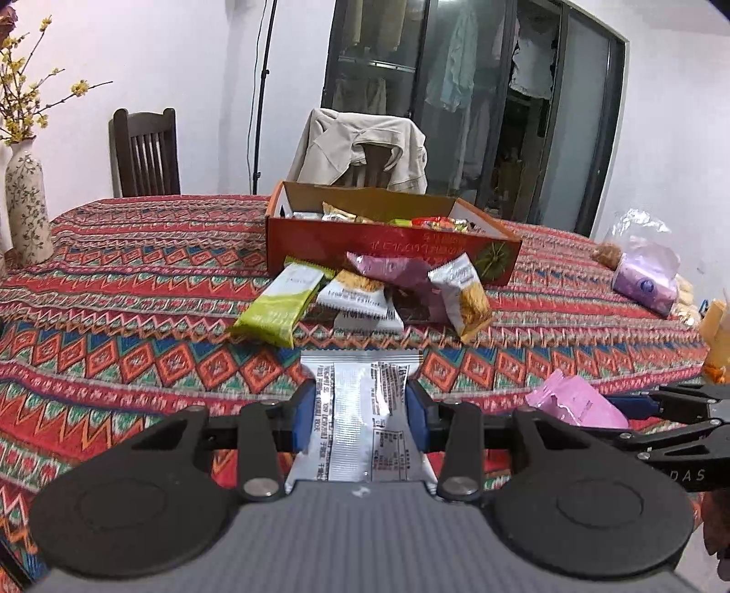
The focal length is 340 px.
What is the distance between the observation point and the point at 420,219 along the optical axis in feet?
1.79

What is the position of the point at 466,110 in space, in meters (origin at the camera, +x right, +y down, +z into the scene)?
(0.837, -1.552, 2.331)

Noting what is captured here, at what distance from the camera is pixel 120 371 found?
218mm

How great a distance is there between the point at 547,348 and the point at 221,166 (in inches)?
79.54

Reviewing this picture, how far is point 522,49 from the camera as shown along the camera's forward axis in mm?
2190

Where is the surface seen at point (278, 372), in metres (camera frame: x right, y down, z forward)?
(-0.064, 0.053, 0.255)

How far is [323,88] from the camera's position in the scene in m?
1.72

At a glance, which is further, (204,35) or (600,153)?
(600,153)

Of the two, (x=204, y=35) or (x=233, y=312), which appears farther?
(x=204, y=35)

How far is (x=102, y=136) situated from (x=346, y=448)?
0.96 m

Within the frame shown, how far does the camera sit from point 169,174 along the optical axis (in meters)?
1.02

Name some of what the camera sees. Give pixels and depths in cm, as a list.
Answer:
- silver packet (358,424): 13.2 cm

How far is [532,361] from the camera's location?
1.006ft

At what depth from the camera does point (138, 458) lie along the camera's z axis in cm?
5.8

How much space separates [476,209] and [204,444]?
564 mm

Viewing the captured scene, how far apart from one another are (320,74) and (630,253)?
1.83m

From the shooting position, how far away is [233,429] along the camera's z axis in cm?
8.7

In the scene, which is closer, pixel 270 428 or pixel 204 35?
pixel 270 428
